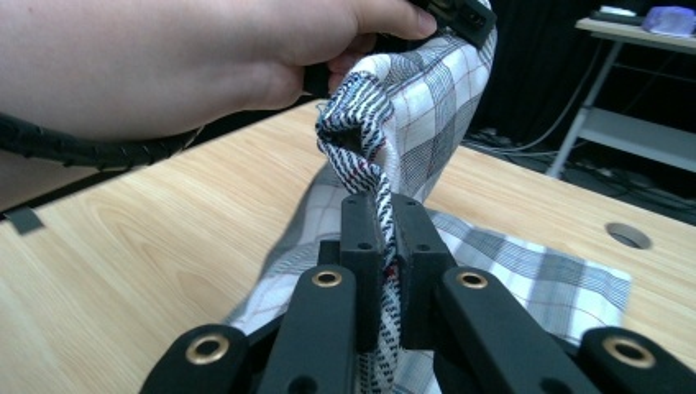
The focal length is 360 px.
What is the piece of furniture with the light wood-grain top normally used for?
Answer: It is normally used as a surface to work at or put things on.
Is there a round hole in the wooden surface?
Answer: Yes, there is a round hole in it on the right side.
Looking at this photo, what's the depth of the point at (361,243) (centimetres)? No need to be exact.
Answer: about 8 cm
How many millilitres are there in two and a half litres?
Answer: There are 2,500 millilitres in two and a half litres.
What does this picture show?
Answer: A black gripper pinches the edge of a plaid cloth over a light wooden table while a person's hand and a dark device hold up another part of it.
